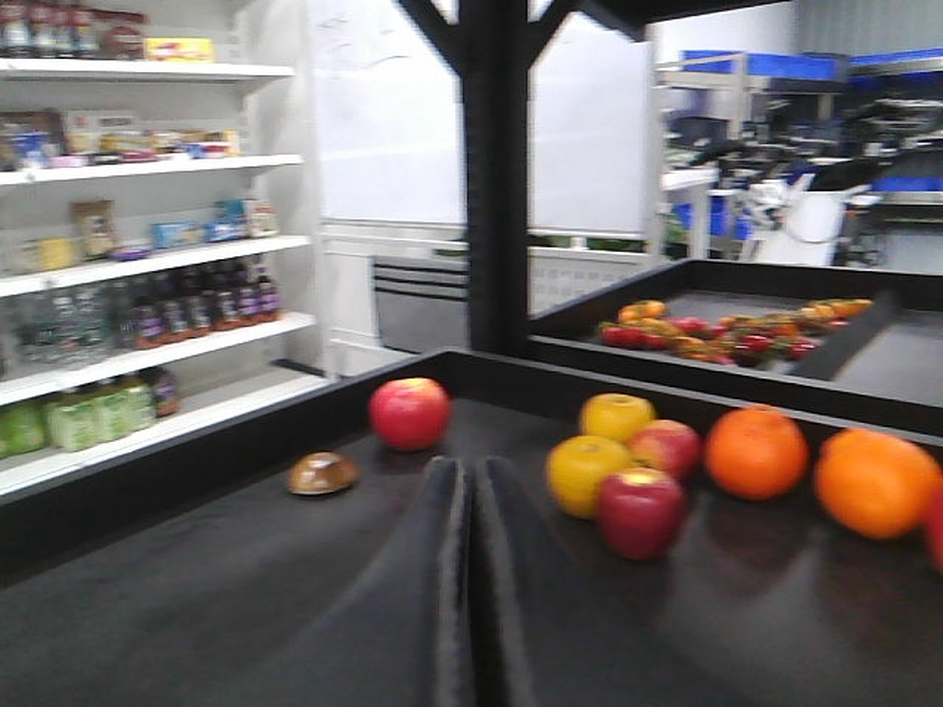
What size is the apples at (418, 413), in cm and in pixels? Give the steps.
Actual span: about 9.8 cm
Opposite edges: (369, 413), (450, 413)
Span in pixels = 450 - 369 = 81 px
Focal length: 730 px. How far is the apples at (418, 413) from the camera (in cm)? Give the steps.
Distance = focal length * actual span / span in pixels = 730 * 9.8 / 81 = 88.3 cm
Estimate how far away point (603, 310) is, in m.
1.390
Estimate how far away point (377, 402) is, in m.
0.873
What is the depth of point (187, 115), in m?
2.652
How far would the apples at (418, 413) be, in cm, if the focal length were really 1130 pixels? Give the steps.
Distance = focal length * actual span / span in pixels = 1130 * 9.8 / 81 = 136.7 cm
